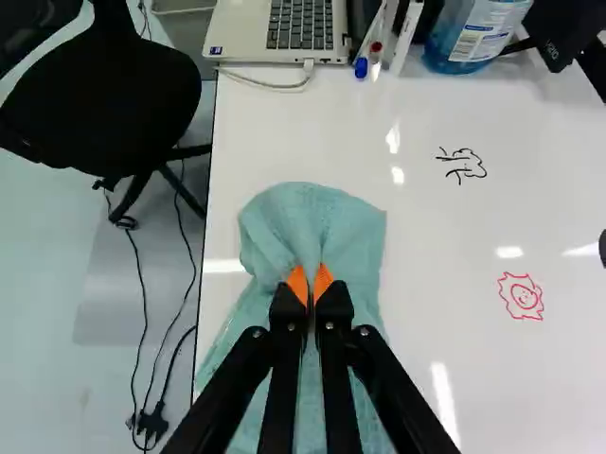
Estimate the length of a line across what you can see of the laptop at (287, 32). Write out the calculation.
True size ≈ 24.8 cm
Edge pixels: (207, 32), (366, 32)
Size in pixels = 366 − 207 = 159 px
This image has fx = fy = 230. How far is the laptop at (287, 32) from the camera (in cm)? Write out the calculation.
Distance = focal length × true size / size in pixels = 230 × 24.8 / 159 = 35.9 cm
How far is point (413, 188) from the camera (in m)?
0.281
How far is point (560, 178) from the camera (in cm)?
28.8
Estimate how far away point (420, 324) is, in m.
0.228
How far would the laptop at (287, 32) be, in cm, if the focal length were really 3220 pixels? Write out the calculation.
Distance = focal length × true size / size in pixels = 3220 × 24.8 / 159 = 502.2 cm
